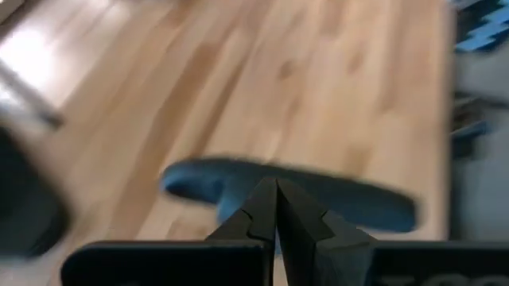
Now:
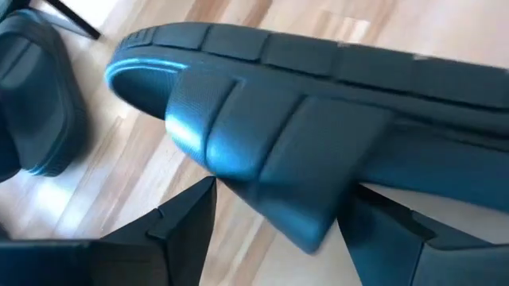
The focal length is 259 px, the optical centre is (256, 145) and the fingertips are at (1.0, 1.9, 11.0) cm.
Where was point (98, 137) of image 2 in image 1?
[77, 219]
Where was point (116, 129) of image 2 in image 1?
[97, 210]
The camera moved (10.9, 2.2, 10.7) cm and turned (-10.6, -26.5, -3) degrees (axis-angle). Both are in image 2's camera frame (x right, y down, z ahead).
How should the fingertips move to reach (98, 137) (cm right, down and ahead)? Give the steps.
Same point in image 1: (77, 219)
Lens distortion: small
Corrected for the turn = (77, 219) rotated by (10.6, 26.5, 3) degrees = (220, 156)
Shift in x = 220 - 98 = 122 px
Pixels from centre = 220 - 256 = -36 px
Depth = (focal length * move right - pixels from centre * move ahead) / shift = (259 * 10.9 - (-36) * 10.7) / 122 = (2823.1 - (-385.2)) / 122 = 3208.3 / 122 = 26.3 cm
Right of the camera: about -16.3 cm
Down from the camera: about -0.7 cm
From the fingertips = (right, down, depth) - fingertips = (-16.3, -0.7, 26.3) - (1.0, 1.9, 11.0) = (-17.3, -2.6, 15.3) cm
Between the fingers? no
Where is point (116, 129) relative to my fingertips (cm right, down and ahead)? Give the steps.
Same point in image 1: (97, 210)
Lens distortion: small
Corrected for the turn = (97, 210) rotated by (10.6, 26.5, 3) degrees = (234, 150)
Shift in x = 234 - 116 = 118 px
Pixels from centre = 234 - 256 = -22 px
Depth = (focal length * move right - pixels from centre * move ahead) / shift = (259 * 10.9 - (-22) * 10.7) / 118 = (2823.1 - (-235.4)) / 118 = 3058.5 / 118 = 25.9 cm
Right of the camera = (x - centre x) * depth / focal length = (116 - 256) * 25.9 / 259 = -14.0 cm
Down from the camera = (y - centre y) * depth / focal length = (129 - 145) * 25.9 / 259 = -1.6 cm
From the fingertips = (right, down, depth) - fingertips = (-14.0, -1.6, 25.9) - (1.0, 1.9, 11.0) = (-15.0, -3.5, 14.9) cm
Between the fingers? no
